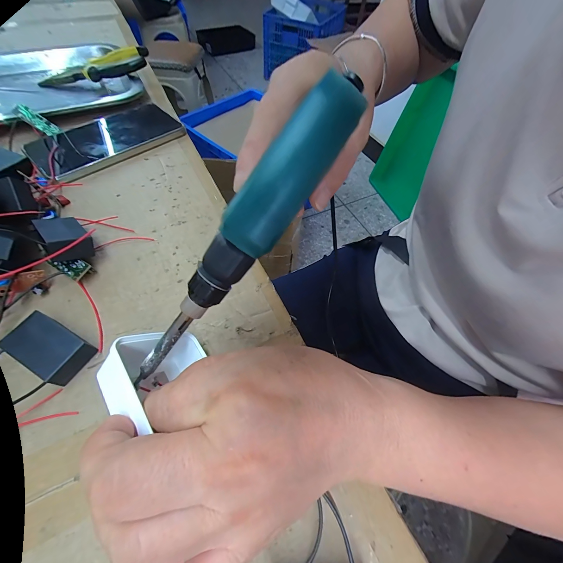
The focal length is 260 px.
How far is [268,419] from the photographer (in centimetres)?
9.1

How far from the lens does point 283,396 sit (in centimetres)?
10.0

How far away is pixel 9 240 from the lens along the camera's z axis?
7.37 inches

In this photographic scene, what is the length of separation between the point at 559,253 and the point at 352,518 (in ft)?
0.63

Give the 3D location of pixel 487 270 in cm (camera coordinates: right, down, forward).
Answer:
(15.1, -0.8, 18.8)

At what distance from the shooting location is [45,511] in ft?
0.45

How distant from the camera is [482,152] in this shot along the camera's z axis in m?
0.18

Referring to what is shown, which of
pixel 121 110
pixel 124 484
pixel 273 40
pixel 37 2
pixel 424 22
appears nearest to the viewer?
pixel 124 484

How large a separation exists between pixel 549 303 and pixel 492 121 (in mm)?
124

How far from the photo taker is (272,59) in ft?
7.18

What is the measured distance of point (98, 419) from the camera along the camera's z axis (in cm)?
16.1

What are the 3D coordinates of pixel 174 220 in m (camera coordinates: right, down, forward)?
(-0.106, -0.061, 0.255)

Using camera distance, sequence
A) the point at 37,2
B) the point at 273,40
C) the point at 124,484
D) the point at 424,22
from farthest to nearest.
the point at 273,40, the point at 37,2, the point at 424,22, the point at 124,484

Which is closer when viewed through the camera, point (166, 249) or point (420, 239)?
point (166, 249)

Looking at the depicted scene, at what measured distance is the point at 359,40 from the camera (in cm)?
21.1

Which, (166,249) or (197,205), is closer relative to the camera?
(166,249)

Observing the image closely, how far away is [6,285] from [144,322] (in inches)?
4.00

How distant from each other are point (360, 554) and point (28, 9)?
3.811 feet

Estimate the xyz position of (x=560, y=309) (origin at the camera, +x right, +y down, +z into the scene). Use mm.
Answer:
(168, 17, 156)

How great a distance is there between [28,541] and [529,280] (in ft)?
1.04

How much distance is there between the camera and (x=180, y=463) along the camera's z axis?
8.3 cm

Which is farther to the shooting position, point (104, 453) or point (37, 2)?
point (37, 2)

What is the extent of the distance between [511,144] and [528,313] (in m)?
0.11
